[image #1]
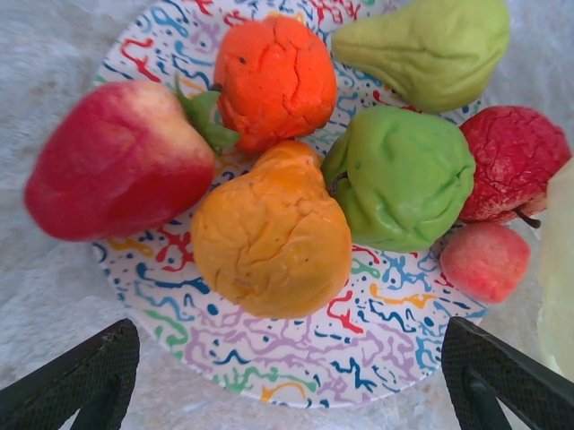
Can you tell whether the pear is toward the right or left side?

Right

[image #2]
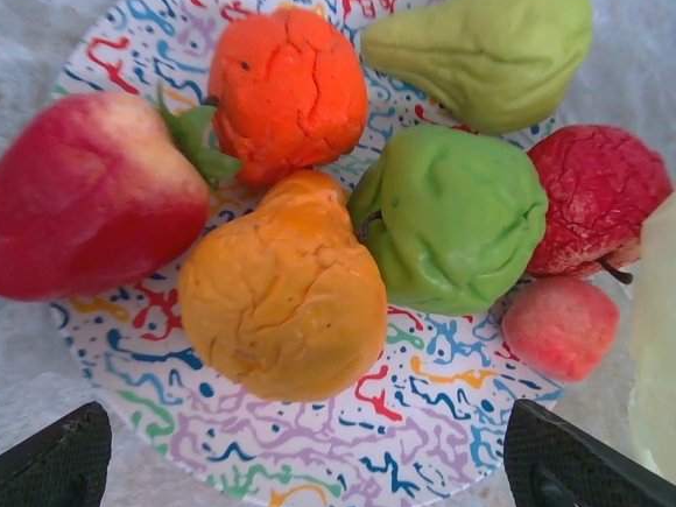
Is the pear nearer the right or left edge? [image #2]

Right

